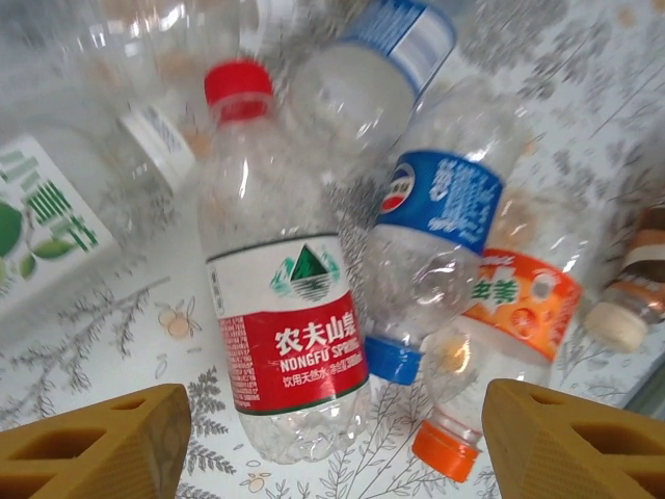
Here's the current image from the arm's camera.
To be in line with the white label seen at column 52, row 233, the fingertips should slide 0.111 meters left.
The white label seen at column 52, row 233 lies ahead of the gripper tips, along the gripper axis, by 0.075 meters.
Measured in the wrist cam image, the white label seen at column 52, row 233's vertical distance from the end effector's aim line is 0.009 meters up.
